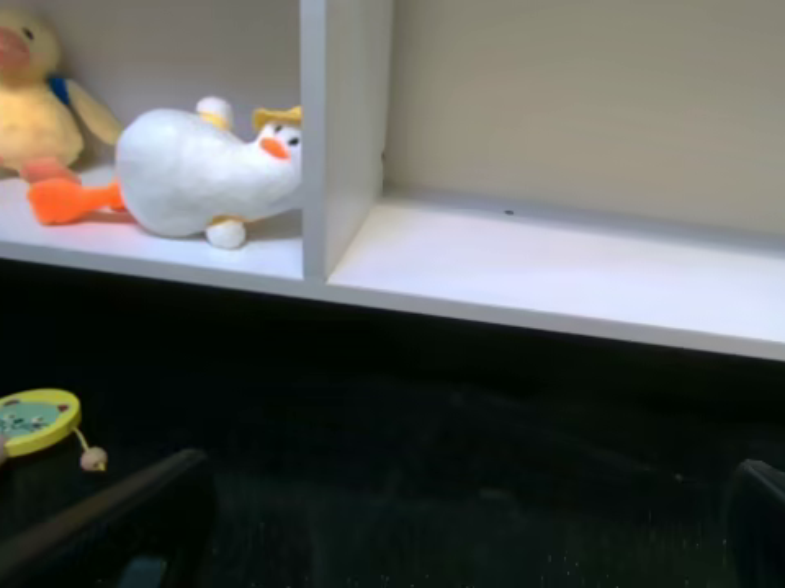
how much sideways and how much vertical for the gripper to target the yellow duck @ (13, 98)
=> 320 mm left / 24 mm up
how much further does the gripper need to advance to be level with the yellow duck @ (13, 98)
=> 311 mm
